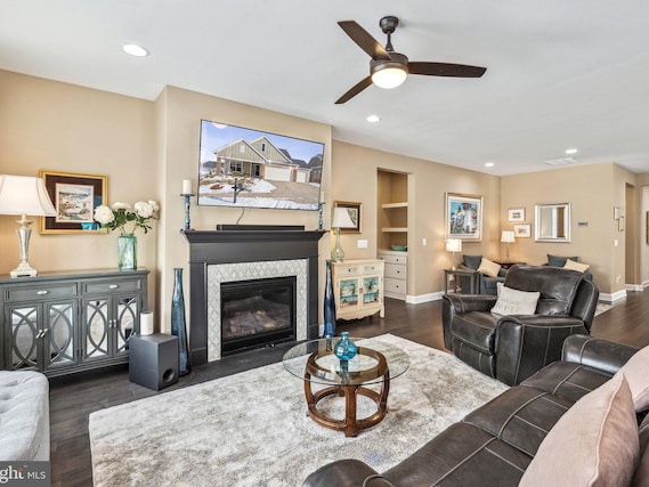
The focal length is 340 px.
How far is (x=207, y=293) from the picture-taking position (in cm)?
352

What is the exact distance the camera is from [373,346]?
9.33 feet

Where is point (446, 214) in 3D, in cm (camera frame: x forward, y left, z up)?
(678, -247, 58)

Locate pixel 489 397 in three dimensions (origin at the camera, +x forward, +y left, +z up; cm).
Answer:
(261, -129, -120)

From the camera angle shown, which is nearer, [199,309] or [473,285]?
[199,309]

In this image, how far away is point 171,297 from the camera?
3.38 m

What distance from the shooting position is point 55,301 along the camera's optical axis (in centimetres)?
294

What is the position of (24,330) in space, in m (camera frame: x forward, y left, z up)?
(2.84, 2.42, -0.70)

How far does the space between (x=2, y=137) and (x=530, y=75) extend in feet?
15.4

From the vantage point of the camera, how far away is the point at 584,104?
356cm

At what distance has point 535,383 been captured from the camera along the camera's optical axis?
6.03ft

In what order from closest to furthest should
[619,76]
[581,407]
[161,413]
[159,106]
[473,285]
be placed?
[581,407] < [161,413] < [619,76] < [159,106] < [473,285]

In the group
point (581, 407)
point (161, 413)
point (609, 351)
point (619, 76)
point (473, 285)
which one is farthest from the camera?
point (473, 285)

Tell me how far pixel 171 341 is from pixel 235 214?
146 centimetres

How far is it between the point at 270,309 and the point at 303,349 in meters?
1.47

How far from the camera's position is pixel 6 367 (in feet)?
9.08

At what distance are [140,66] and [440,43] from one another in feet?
8.17

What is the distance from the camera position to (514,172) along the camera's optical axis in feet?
24.5

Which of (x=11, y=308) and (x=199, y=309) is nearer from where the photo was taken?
(x=11, y=308)

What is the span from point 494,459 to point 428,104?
133 inches

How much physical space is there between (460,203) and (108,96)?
20.3 feet

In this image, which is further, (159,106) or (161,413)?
(159,106)

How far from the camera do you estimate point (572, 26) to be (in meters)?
2.24
